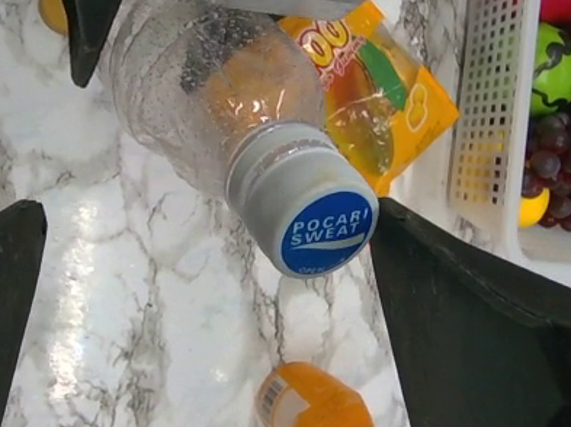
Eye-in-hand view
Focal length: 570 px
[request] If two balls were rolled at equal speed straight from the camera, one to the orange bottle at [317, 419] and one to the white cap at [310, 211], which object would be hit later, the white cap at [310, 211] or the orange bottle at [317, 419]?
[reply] The orange bottle.
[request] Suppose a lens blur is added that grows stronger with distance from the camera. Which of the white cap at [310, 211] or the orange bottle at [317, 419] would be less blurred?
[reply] The white cap.
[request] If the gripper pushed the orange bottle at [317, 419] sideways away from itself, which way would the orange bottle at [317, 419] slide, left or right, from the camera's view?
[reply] Right.
